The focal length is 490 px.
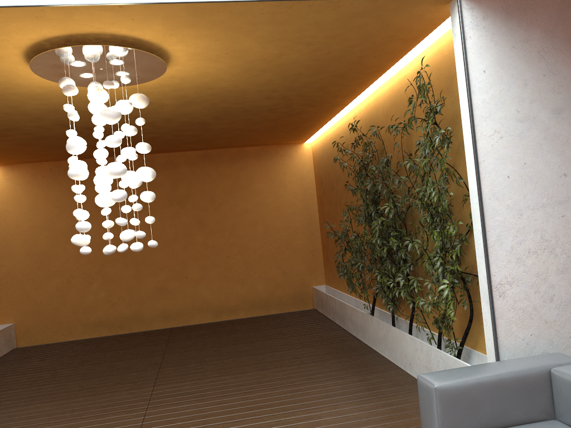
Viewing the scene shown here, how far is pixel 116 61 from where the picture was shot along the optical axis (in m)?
3.78

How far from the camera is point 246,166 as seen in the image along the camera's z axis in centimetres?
878

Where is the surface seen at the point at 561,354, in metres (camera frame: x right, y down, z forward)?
(1.61, 0.82, 2.90)

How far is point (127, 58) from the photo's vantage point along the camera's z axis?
12.1 feet

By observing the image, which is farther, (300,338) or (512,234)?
(300,338)

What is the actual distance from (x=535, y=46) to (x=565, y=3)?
1.32ft

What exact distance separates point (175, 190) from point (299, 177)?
7.19 feet

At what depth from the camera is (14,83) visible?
13.8 feet

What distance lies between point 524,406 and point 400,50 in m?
3.02

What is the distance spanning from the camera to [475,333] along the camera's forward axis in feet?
13.1

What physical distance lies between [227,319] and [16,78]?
18.2 feet

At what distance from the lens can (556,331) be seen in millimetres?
3361

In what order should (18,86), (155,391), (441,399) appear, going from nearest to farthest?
1. (441,399)
2. (18,86)
3. (155,391)

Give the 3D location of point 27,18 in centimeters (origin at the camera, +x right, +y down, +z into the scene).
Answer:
(-159, -120, 305)

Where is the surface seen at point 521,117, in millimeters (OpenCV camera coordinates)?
(1607, -660, 3372)

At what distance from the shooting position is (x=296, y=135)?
8138 mm

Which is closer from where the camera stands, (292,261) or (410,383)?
(410,383)

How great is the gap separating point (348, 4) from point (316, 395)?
3.26 metres

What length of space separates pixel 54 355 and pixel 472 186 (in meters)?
6.35

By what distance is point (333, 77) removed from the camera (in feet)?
16.3

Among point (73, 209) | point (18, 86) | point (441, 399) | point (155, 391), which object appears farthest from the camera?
point (73, 209)

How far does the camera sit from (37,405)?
4.96 metres

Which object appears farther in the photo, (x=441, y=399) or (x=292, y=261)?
(x=292, y=261)
